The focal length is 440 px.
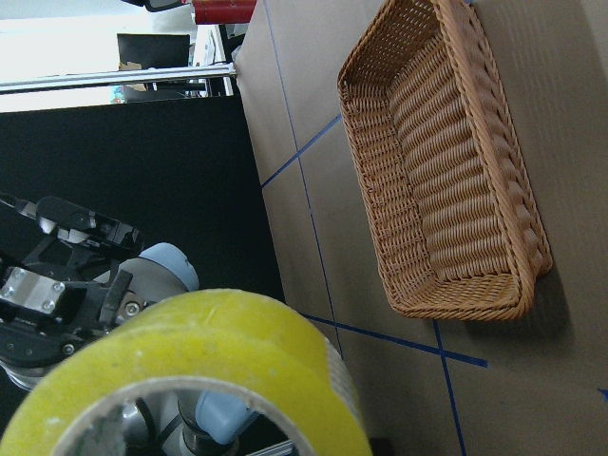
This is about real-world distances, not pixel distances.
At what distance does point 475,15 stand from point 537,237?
0.228 m

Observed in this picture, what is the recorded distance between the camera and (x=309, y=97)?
35.18 inches

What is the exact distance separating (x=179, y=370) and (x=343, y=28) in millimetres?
706

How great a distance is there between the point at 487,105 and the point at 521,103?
34 mm

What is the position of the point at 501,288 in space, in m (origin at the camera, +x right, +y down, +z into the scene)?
(0.198, 0.062, 0.444)

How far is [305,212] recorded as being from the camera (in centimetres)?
104.1

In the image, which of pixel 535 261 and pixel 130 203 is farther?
pixel 130 203

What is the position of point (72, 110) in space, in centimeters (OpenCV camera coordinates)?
(-67.5, -33.7, 127.4)

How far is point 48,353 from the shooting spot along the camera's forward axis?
32.7 cm

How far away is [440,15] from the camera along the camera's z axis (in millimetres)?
396

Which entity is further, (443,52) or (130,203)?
(130,203)

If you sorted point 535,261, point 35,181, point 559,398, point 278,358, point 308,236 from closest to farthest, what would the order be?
point 278,358 → point 535,261 → point 559,398 → point 308,236 → point 35,181

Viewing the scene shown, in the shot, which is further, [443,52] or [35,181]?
[35,181]

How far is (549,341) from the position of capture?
1.424 ft

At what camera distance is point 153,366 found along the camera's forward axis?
9.6 cm

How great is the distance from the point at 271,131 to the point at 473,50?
0.818 metres

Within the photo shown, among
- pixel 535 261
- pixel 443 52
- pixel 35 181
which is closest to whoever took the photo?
pixel 535 261

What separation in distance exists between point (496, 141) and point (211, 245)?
1055 mm

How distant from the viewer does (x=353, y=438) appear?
0.098 m

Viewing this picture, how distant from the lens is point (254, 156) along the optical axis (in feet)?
4.620

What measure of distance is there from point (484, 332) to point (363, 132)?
0.300 meters

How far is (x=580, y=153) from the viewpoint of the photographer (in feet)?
1.199

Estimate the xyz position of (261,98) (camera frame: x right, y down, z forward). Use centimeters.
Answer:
(-11.9, -35.1, 120.4)
